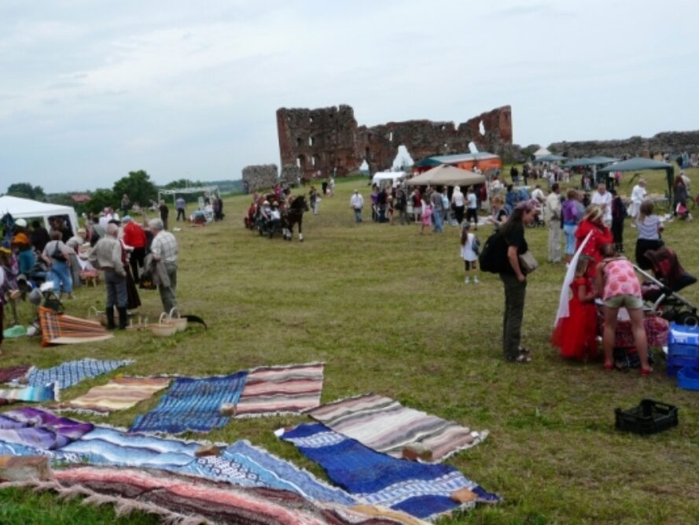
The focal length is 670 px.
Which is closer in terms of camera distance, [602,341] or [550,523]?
[550,523]

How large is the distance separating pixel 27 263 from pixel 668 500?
13219 mm

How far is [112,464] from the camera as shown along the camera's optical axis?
5112 millimetres

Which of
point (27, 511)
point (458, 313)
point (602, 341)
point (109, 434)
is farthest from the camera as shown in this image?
point (458, 313)

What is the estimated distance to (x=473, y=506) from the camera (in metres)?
4.40

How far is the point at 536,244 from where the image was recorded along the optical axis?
57.2 ft

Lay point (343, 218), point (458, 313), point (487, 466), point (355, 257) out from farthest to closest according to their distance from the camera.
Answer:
point (343, 218) > point (355, 257) > point (458, 313) > point (487, 466)

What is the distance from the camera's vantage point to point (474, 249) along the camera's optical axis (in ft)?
43.1

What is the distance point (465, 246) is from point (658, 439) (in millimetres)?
7936

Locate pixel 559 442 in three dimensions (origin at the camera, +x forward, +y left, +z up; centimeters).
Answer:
(549, -173, -148)

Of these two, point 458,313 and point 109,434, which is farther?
point 458,313

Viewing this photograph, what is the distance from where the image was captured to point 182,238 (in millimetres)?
24387

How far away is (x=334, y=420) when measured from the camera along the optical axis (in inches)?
242

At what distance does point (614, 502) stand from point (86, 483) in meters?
3.46

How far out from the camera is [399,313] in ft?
35.8

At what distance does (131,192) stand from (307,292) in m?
49.2

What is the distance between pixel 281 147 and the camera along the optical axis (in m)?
50.2

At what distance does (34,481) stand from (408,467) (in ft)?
8.49

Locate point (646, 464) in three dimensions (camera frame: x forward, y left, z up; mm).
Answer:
(4982, -2223, -1511)

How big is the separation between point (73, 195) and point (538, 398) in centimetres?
6879

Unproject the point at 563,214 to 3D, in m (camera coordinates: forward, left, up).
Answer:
(14.24, -4.57, 1.03)

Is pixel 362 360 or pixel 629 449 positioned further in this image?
pixel 362 360

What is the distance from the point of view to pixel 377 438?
18.7 feet
